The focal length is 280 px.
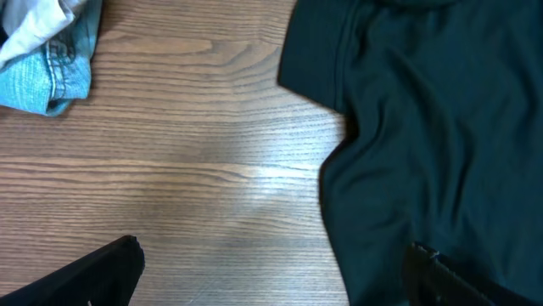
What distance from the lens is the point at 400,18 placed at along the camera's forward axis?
29.5cm

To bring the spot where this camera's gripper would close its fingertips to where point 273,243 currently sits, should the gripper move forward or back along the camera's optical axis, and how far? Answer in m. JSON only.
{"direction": "forward", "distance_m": 0.172}

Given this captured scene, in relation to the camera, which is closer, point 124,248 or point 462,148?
point 124,248

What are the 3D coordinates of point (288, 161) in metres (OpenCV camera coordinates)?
(0.015, 0.007, 0.274)

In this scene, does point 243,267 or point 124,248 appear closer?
point 124,248

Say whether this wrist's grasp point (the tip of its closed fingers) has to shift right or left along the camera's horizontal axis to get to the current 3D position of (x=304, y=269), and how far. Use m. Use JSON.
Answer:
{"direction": "right", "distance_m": 0.032}

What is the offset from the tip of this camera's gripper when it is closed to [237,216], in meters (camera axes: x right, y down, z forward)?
(-0.032, 0.026, 0.171)

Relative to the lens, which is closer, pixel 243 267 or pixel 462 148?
pixel 243 267

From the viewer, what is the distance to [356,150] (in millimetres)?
279

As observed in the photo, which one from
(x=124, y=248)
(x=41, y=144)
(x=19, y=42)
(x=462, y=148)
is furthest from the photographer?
(x=462, y=148)

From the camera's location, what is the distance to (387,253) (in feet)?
0.904

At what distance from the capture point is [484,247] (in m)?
0.285

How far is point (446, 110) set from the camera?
29.1 centimetres

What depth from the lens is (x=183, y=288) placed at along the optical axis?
0.257 m

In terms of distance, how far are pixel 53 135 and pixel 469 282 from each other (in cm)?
32.0

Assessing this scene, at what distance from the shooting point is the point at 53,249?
0.817 feet

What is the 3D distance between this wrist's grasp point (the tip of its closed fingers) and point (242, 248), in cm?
18.0

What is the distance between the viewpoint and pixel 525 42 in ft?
1.007

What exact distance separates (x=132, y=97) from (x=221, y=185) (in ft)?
0.397

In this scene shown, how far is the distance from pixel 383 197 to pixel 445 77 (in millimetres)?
148

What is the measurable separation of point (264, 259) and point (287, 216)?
0.153 feet

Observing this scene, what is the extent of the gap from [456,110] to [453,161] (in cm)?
5.6

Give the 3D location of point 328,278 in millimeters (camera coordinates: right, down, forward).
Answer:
(55, 122, 270)

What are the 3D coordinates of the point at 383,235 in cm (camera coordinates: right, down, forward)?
(11.2, 8.3, 27.6)

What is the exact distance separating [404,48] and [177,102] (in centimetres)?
24.3

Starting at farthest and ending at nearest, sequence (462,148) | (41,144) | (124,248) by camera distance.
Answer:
(462,148), (41,144), (124,248)

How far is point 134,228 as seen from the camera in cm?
25.7
